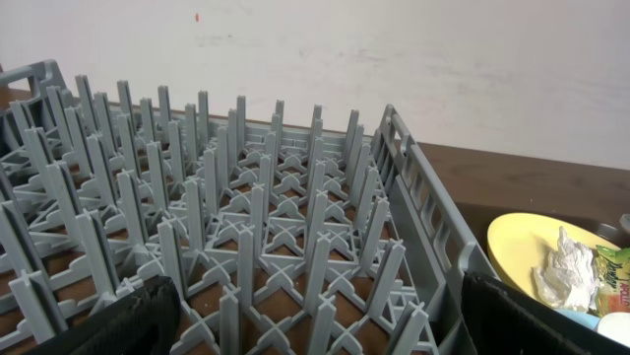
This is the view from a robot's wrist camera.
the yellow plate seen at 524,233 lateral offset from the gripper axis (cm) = right: 26.0
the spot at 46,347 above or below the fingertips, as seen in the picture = below
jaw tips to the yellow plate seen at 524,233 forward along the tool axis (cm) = 25.8
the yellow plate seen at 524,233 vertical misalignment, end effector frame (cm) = down: 16.6
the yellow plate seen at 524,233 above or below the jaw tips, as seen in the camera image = above
